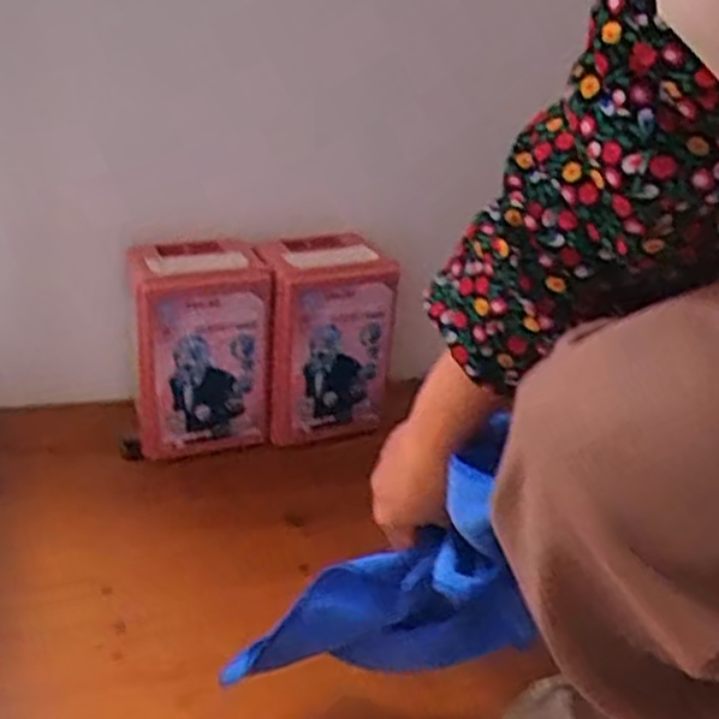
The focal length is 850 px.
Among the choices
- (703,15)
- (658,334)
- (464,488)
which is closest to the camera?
(703,15)

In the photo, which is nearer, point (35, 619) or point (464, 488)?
point (464, 488)

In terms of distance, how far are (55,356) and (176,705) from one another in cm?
46.7

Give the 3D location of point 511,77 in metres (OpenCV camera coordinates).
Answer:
(0.138, -0.256, 0.776)

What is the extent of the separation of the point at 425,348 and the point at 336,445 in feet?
0.793

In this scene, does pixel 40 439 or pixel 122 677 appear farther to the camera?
pixel 40 439

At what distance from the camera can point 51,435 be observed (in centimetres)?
99.4

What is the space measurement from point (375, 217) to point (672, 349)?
64.1cm

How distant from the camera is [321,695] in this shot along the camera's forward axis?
693 mm

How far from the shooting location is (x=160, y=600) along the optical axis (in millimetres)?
781

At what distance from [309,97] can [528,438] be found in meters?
0.383

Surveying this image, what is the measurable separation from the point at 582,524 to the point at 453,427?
0.158 meters

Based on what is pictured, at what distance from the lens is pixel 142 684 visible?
691 millimetres

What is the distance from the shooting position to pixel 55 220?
80.2cm

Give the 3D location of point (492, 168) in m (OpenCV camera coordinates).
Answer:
(0.147, -0.211, 0.948)

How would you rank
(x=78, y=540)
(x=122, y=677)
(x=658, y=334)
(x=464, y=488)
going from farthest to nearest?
(x=78, y=540) > (x=122, y=677) > (x=464, y=488) > (x=658, y=334)

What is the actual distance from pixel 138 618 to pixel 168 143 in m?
0.415

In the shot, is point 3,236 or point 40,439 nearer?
point 3,236

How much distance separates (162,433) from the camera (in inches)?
36.17

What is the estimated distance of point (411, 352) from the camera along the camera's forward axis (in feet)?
3.802

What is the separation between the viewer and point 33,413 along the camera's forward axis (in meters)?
1.021

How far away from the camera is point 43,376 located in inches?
39.65

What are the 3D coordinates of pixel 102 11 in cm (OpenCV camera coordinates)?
(-12.8, -17.4, 42.5)
